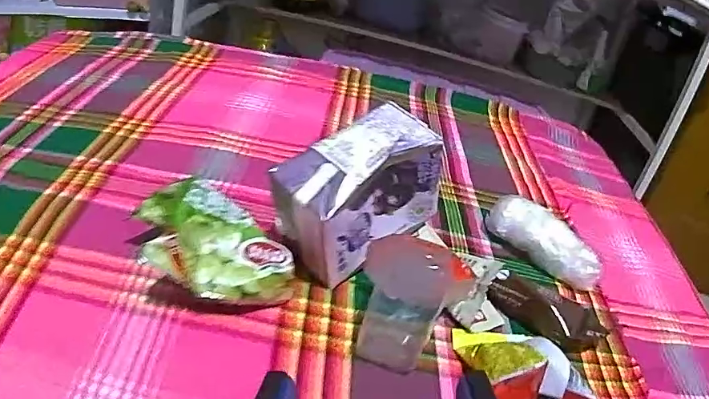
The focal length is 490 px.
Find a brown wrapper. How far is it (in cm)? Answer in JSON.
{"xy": [546, 309], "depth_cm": 22.5}
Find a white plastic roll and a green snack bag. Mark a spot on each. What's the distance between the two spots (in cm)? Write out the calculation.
White plastic roll: pixel (546, 241), depth ≈ 26.2 cm
Green snack bag: pixel (218, 249), depth ≈ 18.7 cm
Difference across the image ≈ 15.6 cm
Depth difference = 26.2 - 18.7 = 7.5 cm
Distance = √(difference across the image² + depth difference²) = √(15.6² + 7.5²) = 17.3 cm
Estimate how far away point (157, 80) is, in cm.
34.8
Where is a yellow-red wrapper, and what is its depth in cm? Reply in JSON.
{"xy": [514, 365], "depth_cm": 17.5}
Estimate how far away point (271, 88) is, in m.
0.38
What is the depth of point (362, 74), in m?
0.44
